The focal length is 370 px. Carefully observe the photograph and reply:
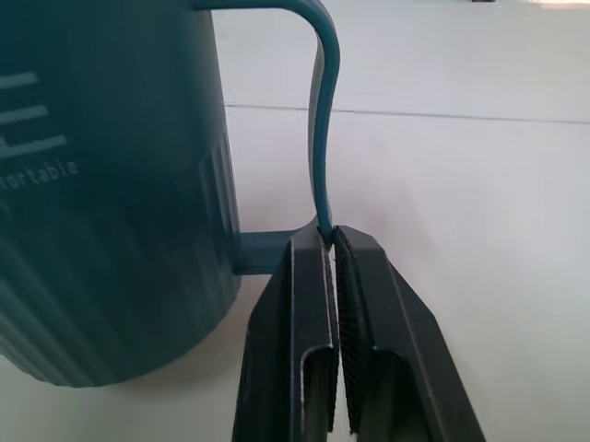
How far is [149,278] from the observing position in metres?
0.08

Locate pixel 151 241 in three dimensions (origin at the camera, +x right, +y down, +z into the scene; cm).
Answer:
(-3.0, 0.5, 7.8)

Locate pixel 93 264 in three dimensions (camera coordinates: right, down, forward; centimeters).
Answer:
(-4.1, 0.9, 7.5)

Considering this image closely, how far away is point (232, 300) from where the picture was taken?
107 millimetres

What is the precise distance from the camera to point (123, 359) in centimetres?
9.2

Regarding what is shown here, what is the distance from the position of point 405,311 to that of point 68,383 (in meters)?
0.09

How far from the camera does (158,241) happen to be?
0.258 ft

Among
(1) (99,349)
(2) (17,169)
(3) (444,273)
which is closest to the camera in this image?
(2) (17,169)

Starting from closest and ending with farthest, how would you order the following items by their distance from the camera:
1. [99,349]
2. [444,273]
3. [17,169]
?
[17,169], [99,349], [444,273]

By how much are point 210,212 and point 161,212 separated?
0.01 m

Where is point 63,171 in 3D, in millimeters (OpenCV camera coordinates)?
(-40, -9, 64)

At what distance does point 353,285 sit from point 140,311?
0.170 feet

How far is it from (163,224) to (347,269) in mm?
40

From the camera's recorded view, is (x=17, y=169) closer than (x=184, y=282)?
Yes

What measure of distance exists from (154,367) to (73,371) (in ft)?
0.06

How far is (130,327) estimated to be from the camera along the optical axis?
0.09 metres

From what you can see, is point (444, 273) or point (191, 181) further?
point (444, 273)

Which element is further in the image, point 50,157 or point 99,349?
point 99,349

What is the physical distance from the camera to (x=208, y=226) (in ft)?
0.29

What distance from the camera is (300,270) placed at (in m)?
0.07

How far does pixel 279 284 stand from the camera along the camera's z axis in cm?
6.9

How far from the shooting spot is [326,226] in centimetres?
9.3

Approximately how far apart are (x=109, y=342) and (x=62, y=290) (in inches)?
0.79
